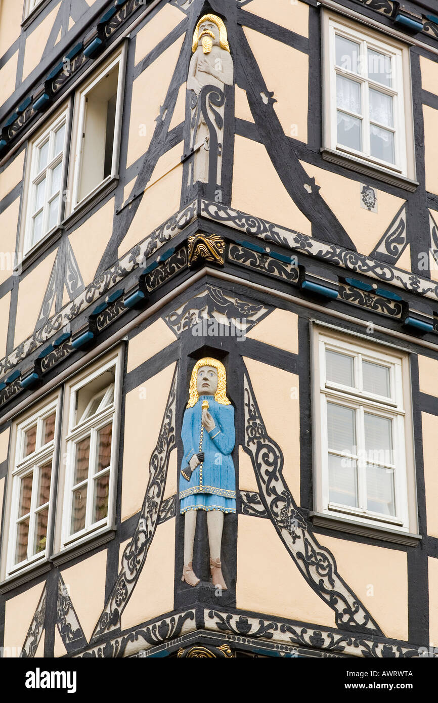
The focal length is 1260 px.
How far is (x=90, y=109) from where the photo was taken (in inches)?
513

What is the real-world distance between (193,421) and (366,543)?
5.67 feet

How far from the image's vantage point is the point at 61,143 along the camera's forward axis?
1337 cm

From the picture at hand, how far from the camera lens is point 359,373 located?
34.7 ft

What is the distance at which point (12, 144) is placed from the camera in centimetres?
1462

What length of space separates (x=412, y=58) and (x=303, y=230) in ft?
9.00

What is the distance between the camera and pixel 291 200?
35.2 ft

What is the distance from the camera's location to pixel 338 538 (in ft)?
31.9

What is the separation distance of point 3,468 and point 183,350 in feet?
11.7

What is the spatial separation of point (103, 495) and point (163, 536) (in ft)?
4.32

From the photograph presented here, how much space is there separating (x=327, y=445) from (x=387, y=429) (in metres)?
0.75

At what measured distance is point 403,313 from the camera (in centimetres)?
1098

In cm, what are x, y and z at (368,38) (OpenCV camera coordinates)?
(144, -301, 1211)

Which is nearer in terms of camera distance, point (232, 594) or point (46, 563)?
point (232, 594)

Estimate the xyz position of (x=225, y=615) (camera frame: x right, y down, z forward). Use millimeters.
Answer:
(44, 1846, 8828)

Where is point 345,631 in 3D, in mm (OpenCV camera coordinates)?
(947, 2093, 9430)

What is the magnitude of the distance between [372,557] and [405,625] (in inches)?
23.1

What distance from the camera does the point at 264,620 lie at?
8.99 m

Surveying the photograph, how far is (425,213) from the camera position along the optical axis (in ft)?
38.4

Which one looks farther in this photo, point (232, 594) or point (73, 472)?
point (73, 472)
